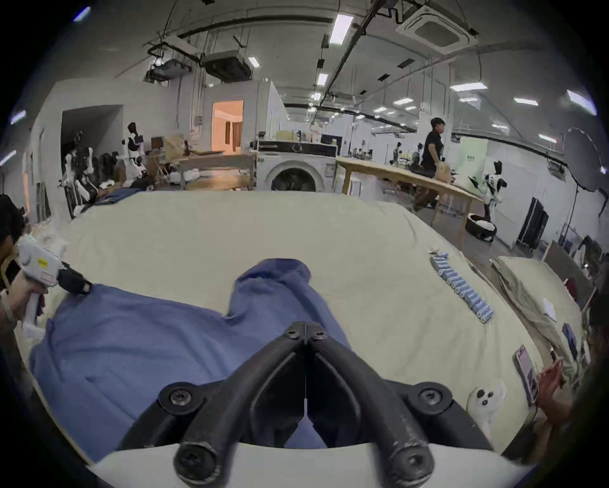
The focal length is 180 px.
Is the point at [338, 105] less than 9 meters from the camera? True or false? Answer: True
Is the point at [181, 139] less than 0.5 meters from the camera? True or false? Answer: False
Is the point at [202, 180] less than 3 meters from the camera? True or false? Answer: True
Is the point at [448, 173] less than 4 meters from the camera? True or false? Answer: True
